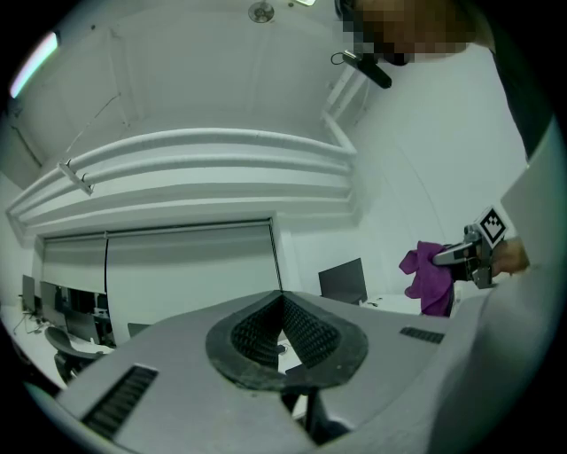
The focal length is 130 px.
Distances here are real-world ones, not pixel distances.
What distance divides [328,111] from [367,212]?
51.60 inches

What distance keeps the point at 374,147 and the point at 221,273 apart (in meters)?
2.116

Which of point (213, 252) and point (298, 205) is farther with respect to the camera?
point (298, 205)

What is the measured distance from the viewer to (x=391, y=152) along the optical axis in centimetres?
110.4

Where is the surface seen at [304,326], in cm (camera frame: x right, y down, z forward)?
(1.4, 6.6, 7.5)

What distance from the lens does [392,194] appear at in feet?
3.769

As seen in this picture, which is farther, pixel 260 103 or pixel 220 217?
pixel 260 103

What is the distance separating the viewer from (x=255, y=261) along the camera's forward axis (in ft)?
3.907

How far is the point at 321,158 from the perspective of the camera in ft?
5.109

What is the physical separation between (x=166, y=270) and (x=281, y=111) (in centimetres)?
240.0

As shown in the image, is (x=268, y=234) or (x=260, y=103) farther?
(x=260, y=103)

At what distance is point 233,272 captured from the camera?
109.4 cm

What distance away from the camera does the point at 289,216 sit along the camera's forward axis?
1.248m

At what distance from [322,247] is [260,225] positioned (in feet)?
2.099

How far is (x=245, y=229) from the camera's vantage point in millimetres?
1267

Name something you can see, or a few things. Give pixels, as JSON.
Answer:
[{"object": "cloth", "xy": [428, 277]}]

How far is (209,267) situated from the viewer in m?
1.042

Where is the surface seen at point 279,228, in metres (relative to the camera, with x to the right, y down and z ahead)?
(-0.026, 0.022, 1.163)
